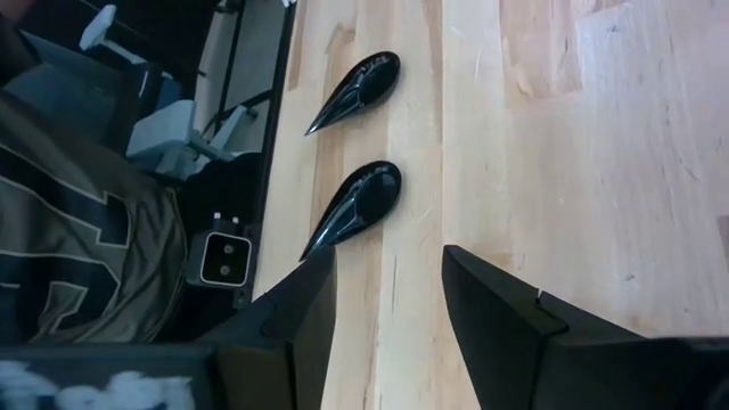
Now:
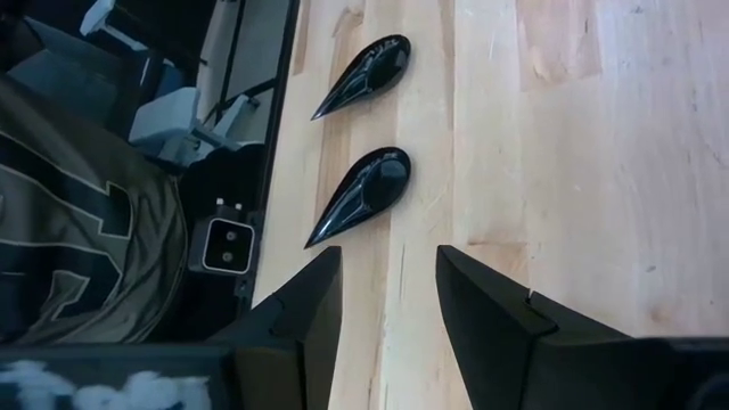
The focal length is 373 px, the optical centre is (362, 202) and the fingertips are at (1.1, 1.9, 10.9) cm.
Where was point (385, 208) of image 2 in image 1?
[377, 220]
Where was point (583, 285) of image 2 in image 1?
[566, 294]
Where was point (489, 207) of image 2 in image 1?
[476, 220]
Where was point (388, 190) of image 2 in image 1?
[380, 203]
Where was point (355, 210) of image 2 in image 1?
[349, 222]
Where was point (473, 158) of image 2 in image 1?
[460, 174]
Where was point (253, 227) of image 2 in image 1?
[250, 239]
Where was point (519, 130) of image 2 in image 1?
[505, 146]
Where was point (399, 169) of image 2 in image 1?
[390, 182]
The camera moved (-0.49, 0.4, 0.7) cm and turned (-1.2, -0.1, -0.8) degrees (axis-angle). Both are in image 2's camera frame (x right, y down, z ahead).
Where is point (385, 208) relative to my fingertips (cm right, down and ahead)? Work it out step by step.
Match in image 1: (377, 220)
Lens distortion: small
Corrected for the turn = (377, 220) rotated by (1.2, 0.1, 0.8) degrees = (377, 212)
Shift in x = 377 - 385 = -8 px, too small to triangulate
Depth: about 25.5 cm
Right of the camera = (x - centre x) * depth / focal length = (385 - 362) * 25.5 / 373 = 1.6 cm
Down from the camera = (y - centre y) * depth / focal length = (208 - 202) * 25.5 / 373 = 0.4 cm
From the fingertips = (right, down, depth) - fingertips = (1.6, 0.4, 25.5) - (1.1, 1.9, 10.9) = (0.5, -1.5, 14.6) cm
Between the fingers? no
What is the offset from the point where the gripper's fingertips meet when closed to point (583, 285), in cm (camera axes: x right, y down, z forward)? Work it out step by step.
Match in image 1: (566, 294)
Lens distortion: small
Corrected for the turn = (566, 294) rotated by (1.2, 0.1, 0.8) degrees = (565, 289)
Shift in x = 565 - 583 = -18 px
Pixels from centre = 565 - 362 = 203 px
Depth = (focal length * move right - pixels from centre * move ahead) / shift = (373 * (-0.49) - 203 * 0.7) / (-18) = (-182.77 - 142.1) / (-18) = -324.87 / (-18) = 18.0 cm
Right of the camera: about 10.8 cm
Down from the camera: about 4.1 cm
From the fingertips = (right, down, depth) - fingertips = (10.8, 4.1, 18.0) - (1.1, 1.9, 10.9) = (9.7, 2.2, 7.1) cm
Between the fingers? no
